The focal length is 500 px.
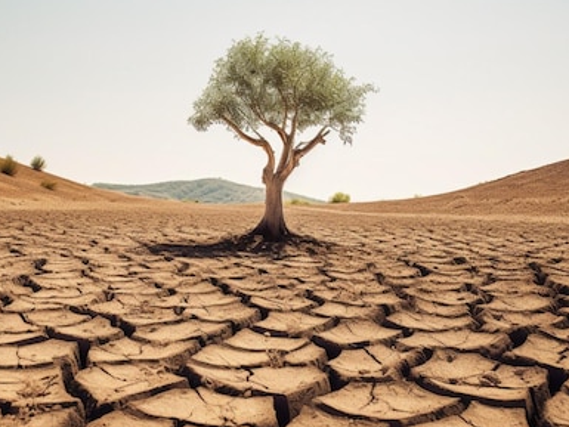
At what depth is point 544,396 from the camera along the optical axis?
190 cm

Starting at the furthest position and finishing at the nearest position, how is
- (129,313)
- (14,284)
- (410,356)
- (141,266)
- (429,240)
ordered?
(429,240) → (141,266) → (14,284) → (129,313) → (410,356)

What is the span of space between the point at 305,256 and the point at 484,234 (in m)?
3.79

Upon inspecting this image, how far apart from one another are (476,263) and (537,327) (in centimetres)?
212

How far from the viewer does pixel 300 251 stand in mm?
5692

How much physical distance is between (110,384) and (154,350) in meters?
0.38

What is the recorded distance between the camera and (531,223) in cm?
1001

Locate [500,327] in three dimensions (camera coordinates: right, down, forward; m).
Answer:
(1.15, 0.61, 2.66)

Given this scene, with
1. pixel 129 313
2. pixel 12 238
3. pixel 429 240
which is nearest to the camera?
pixel 129 313

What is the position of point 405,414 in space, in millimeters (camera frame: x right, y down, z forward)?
(414, 687, 1698)

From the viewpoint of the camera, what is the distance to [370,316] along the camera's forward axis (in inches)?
114

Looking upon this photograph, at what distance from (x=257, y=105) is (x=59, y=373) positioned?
576cm

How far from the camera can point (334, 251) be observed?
18.8 ft

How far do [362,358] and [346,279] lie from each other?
1.71 metres

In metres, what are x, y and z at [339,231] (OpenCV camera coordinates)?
(1.00, 0.33, 9.09)

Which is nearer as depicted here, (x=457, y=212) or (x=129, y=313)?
(x=129, y=313)

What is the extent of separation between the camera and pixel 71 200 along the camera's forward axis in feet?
54.7

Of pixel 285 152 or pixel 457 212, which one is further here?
pixel 457 212

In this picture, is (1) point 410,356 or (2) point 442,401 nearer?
(2) point 442,401

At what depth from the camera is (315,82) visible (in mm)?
6929

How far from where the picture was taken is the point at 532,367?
2.14 m

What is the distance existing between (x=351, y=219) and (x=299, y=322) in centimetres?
1040

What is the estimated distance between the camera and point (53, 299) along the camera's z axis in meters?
3.12
